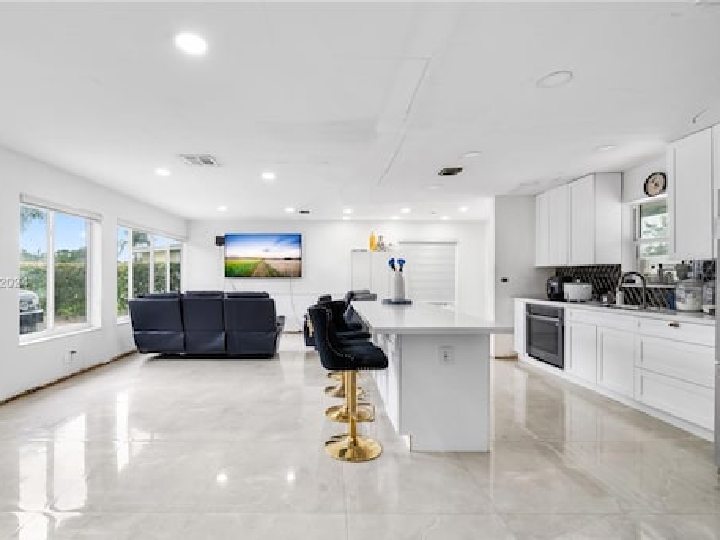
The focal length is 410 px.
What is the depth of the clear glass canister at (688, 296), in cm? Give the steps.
Endpoints: (688, 279), (688, 312)
Real size: about 29.2 cm
Apparent size = 312 - 279 = 33 px
Distance = focal length * real size / apparent size = 410 * 29.2 / 33 = 362.8 cm
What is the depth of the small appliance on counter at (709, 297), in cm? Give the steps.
Endpoints: (709, 280), (709, 314)
Real size: about 30.5 cm
Apparent size = 314 - 280 = 34 px
Distance = focal length * real size / apparent size = 410 * 30.5 / 34 = 367.8 cm
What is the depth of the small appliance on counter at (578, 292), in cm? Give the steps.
Endpoints: (563, 290), (593, 290)
Real size: about 37.8 cm
Apparent size = 593 - 563 = 30 px
Distance = focal length * real size / apparent size = 410 * 37.8 / 30 = 516.6 cm
